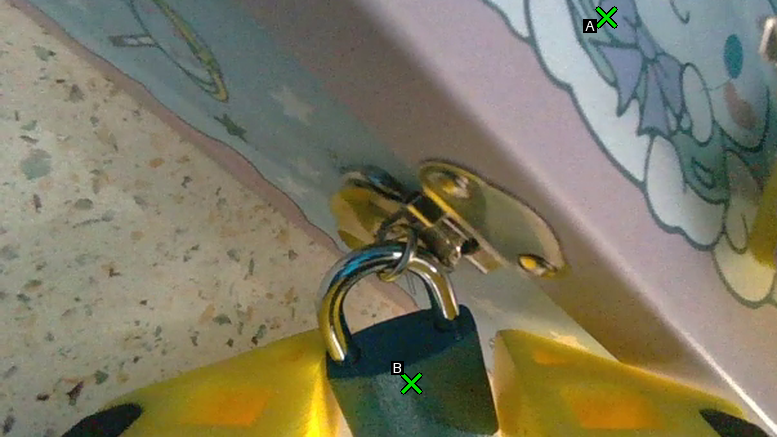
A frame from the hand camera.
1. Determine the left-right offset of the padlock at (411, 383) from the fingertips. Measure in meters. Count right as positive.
-0.001
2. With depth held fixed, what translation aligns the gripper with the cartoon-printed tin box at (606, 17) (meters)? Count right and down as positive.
(+0.021, -0.062)
